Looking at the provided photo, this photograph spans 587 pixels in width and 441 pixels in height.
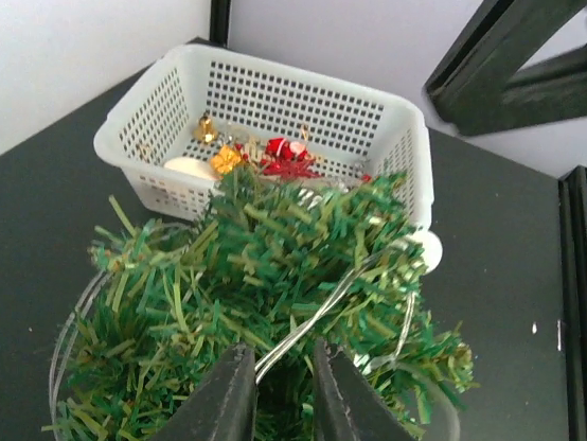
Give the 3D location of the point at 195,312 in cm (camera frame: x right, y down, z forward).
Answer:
(-3.1, 2.9, 12.9)

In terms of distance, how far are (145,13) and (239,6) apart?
0.746ft

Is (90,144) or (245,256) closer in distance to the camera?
(245,256)

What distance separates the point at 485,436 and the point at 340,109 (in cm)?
42.3

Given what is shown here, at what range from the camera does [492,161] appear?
0.702 m

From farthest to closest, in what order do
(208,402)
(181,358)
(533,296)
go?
(533,296), (181,358), (208,402)

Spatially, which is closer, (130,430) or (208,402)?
(208,402)

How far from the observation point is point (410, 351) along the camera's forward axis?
0.504ft

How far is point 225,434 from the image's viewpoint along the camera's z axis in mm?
60

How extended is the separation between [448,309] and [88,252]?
0.408m

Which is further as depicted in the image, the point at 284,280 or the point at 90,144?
the point at 90,144

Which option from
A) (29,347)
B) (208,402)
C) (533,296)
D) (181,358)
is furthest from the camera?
(533,296)

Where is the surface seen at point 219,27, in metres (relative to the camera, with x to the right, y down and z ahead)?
(-0.148, -0.389, 0.831)

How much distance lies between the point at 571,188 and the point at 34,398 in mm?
815

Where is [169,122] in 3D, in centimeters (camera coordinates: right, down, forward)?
(-16.3, -12.8, 54.1)

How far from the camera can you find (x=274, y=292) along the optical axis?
5.24 inches

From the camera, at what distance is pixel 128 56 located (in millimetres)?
651

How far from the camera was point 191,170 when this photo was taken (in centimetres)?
51.3

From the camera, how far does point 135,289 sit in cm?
13.2

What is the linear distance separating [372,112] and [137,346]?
51.1cm

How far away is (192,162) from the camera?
52.8 centimetres

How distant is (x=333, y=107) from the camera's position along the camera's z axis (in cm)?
58.5

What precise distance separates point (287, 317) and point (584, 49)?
126 millimetres
